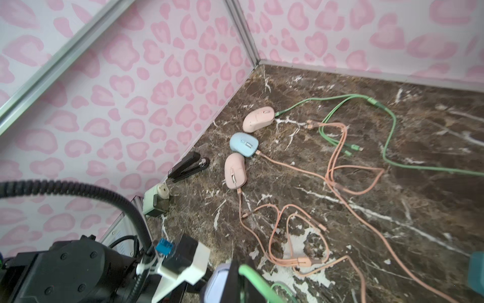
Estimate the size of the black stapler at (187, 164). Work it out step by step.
True size: about 13.1 cm
Endpoints: (168, 174), (204, 157)
Size in the image = sqrt((204 - 168)^2 + (174 - 157)^2) = 40 px
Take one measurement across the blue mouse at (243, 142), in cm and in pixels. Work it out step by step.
True size: about 5.7 cm
Endpoints: (239, 152), (248, 134)
Size in the image = sqrt((248 - 239)^2 + (152 - 134)^2) = 20 px
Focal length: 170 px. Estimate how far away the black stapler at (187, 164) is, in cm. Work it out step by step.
Depth = focal length * true size / size in the image = 170 * 13.1 / 40 = 55.7 cm
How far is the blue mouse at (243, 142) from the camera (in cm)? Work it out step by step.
Depth = focal length * true size / size in the image = 170 * 5.7 / 20 = 48.5 cm
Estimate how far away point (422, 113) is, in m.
0.344
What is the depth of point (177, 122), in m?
0.662
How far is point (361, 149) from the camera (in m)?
0.363
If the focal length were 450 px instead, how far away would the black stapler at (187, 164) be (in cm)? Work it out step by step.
Depth = focal length * true size / size in the image = 450 * 13.1 / 40 = 147.4 cm
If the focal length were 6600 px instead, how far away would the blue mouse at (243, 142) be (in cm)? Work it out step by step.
Depth = focal length * true size / size in the image = 6600 * 5.7 / 20 = 1881.0 cm
